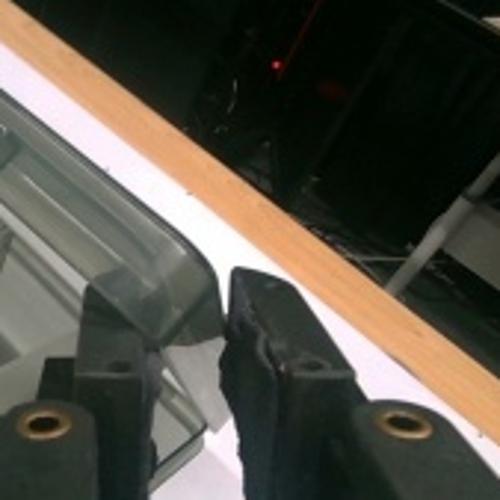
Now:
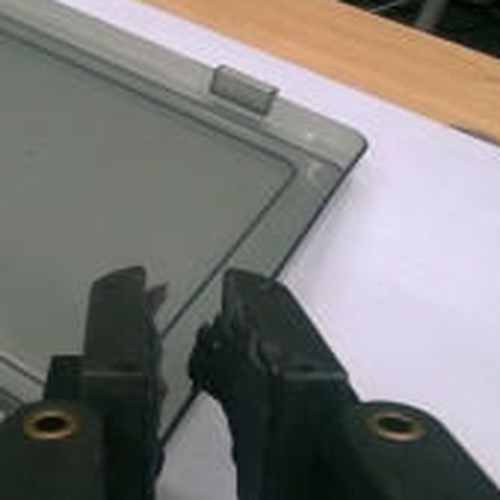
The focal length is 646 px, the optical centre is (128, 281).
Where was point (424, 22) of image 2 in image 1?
[397, 281]
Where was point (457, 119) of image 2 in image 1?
[387, 349]
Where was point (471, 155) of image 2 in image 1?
[387, 368]
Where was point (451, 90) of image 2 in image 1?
[388, 330]
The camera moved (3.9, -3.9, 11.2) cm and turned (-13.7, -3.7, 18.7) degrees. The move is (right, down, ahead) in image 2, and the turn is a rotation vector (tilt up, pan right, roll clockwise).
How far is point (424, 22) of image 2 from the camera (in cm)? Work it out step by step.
In image 1: (397, 281)
Lens distortion: small
Corrected for the turn = (397, 281) rotated by (13.7, 3.7, -18.7) degrees = (419, 22)
Parallax in x = 419 − 424 = -5 px, too small to triangulate
Depth ≈ 135.9 cm
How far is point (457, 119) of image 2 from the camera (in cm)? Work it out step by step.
In image 1: (387, 349)
Lens distortion: small
Corrected for the turn = (387, 349) rotated by (13.7, 3.7, -18.7) degrees = (425, 98)
Parallax in x = 425 − 457 = -32 px
Pixels from centre = 425 − 128 = 297 px
Depth = (focal length × move right − pixels from centre × move ahead) ÷ parallax = (646 × 3.9 − 297 × 11.2) ÷ (-32) = (2519.4 − 3326.4) ÷ (-32) = -807 ÷ (-32) = 25.2 cm
